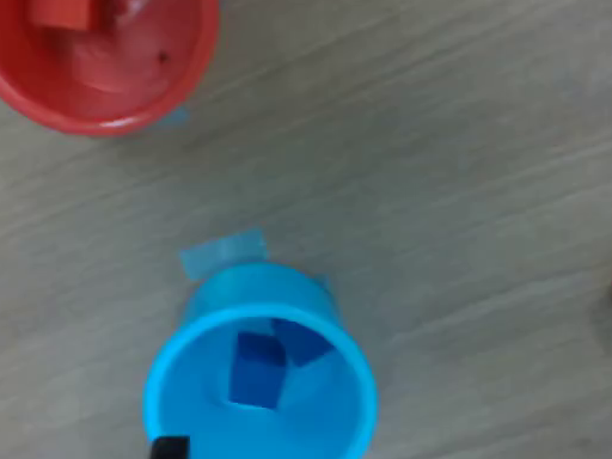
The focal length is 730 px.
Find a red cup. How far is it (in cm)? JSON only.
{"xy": [108, 81], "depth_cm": 34.1}
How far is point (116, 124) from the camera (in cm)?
27.9
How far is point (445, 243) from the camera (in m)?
0.371
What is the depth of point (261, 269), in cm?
36.0
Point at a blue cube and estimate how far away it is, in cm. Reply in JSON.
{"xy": [259, 366], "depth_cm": 35.4}
